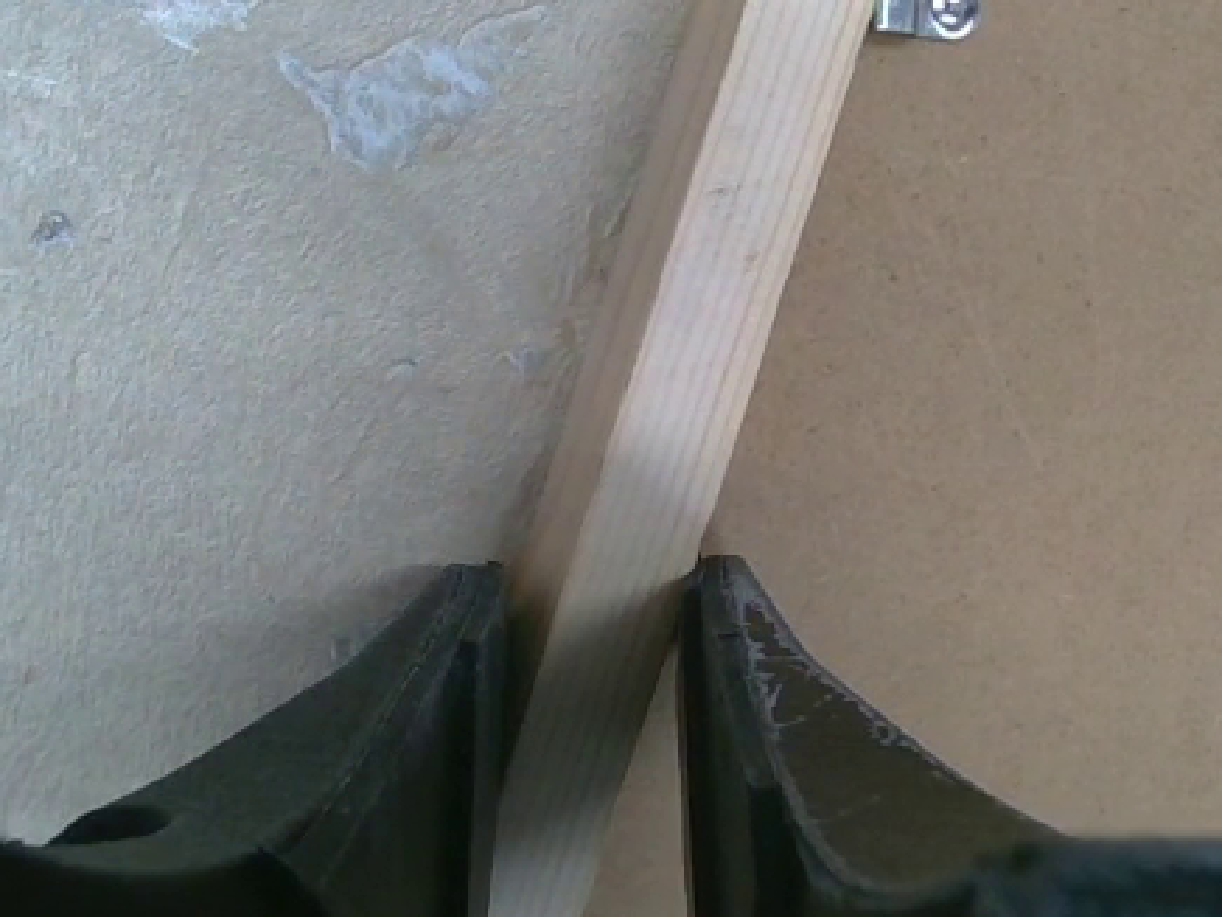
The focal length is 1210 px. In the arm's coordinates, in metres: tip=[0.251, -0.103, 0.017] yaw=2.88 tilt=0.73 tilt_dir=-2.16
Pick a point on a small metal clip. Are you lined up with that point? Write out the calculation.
Small metal clip: at (929, 4)
Going straight down, the gripper lands at: (599, 585)
Offset right in the picture: about 0.044 m
Offset up in the picture: about 0.072 m
Picture right, in the arm's axes = (cos(yaw), sin(yaw)) = (cos(2.88), sin(2.88)) = (-0.966, 0.259)
Picture up, in the arm's axes = (-sin(yaw), cos(yaw)) = (-0.259, -0.966)
Move = offset right * picture right + offset up * picture up = 0.044 * (-0.966, 0.259) + 0.072 * (-0.259, -0.966) = (-0.061, -0.058) m
New position = tip + move = (0.251, -0.103) + (-0.061, -0.058) = (0.190, -0.161) m
Length of the move = sqrt((-0.061)^2 + (-0.058)^2) = 0.084 m
Lined up (within 0.02 m)? 0.084 >= 0.02, so no
